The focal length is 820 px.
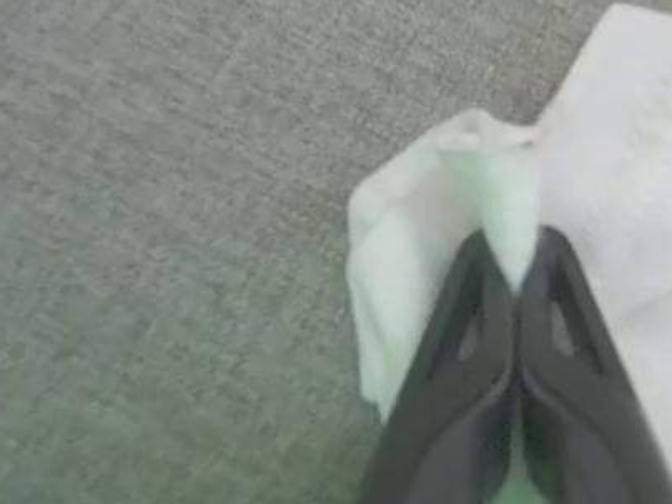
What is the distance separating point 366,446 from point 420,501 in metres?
0.030

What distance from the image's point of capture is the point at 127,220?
4.11 inches

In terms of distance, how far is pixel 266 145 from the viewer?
0.107 metres

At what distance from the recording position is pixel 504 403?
78mm

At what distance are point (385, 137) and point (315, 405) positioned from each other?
0.115 ft

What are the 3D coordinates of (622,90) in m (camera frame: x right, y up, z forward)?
(0.040, 0.023, 0.106)

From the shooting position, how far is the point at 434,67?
0.359 ft

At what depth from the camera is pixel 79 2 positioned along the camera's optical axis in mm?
112

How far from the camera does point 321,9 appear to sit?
0.367ft

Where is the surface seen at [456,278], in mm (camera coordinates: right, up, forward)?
(14, -3, 90)

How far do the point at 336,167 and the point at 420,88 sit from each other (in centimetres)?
1.6

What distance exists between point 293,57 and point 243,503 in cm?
5.6

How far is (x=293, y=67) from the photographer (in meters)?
0.109

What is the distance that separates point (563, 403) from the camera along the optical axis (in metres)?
0.073

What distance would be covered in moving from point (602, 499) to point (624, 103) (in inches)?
2.37

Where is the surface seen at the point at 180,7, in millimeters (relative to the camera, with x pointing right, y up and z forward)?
(-20, 33, 112)

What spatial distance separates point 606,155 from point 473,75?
21mm

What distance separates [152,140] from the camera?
10.7 centimetres
